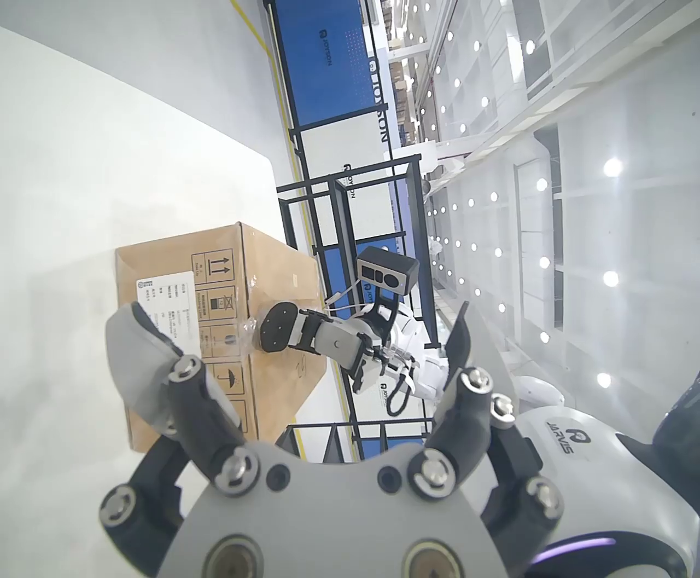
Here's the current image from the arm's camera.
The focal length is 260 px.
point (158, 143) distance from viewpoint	14.4 inches
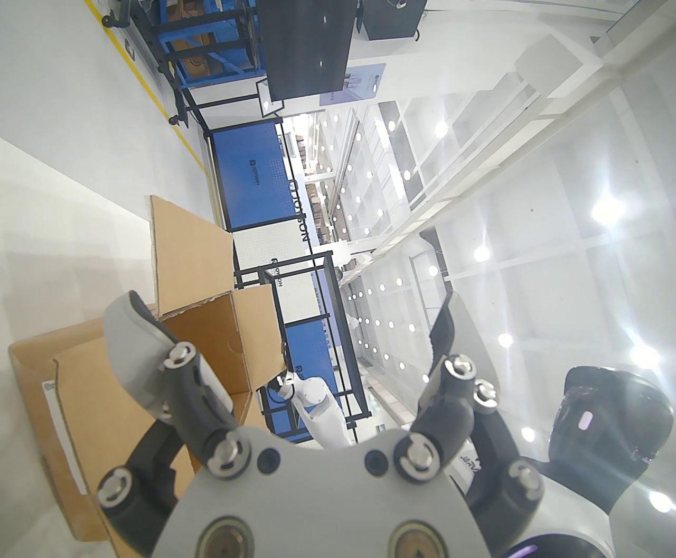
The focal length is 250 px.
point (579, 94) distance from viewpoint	126.7 inches
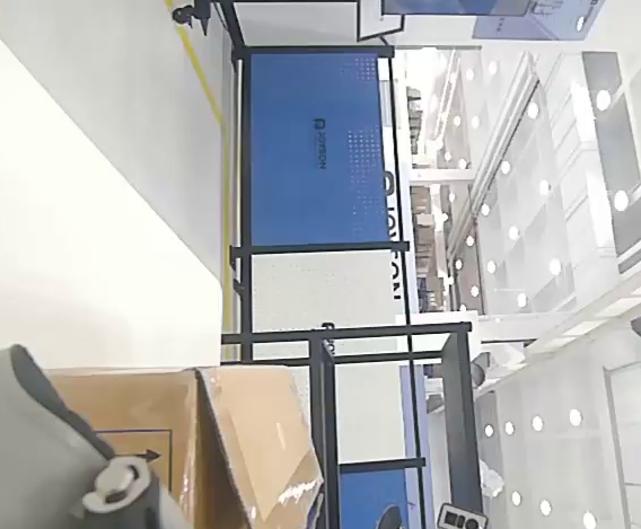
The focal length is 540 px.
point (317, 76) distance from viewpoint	154.7 inches
